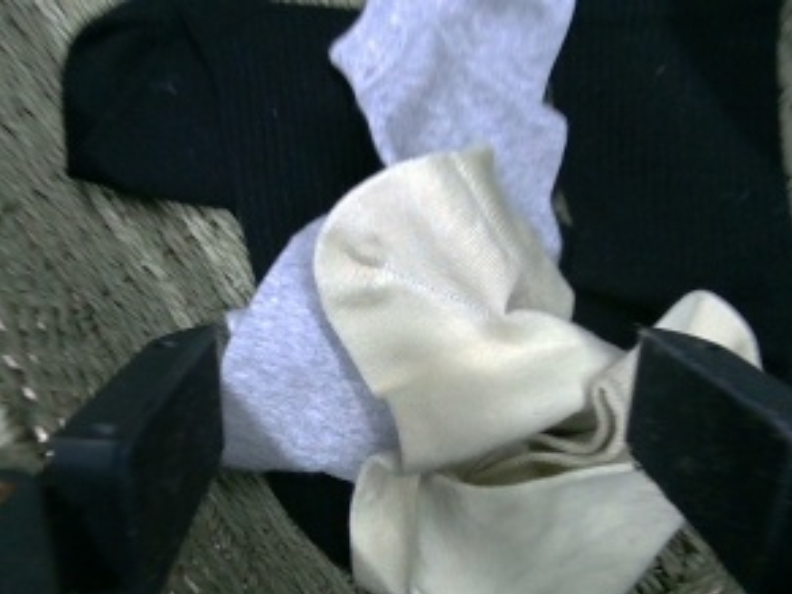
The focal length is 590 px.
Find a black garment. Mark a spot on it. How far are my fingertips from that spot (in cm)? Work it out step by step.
Where the fingertips would meet: pixel (419, 370), depth: about 11.2 cm
Black garment: pixel (663, 80), depth: about 18.6 cm
Forward = object depth - fingertip depth = 18.6 - 11.2 = 7.4 cm
Right of the fingertips: about 8.4 cm
Down from the fingertips: about -8.7 cm
Total distance = sqrt(forward^2 + right^2 + down^2) = sqrt(7.4^2 + 8.4^2 + (-8.7)^2) = 14.2 cm
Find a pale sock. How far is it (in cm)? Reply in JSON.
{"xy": [443, 63], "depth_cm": 16.8}
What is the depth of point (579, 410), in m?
0.16
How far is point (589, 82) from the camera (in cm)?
18.8
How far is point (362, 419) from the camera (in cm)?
17.4
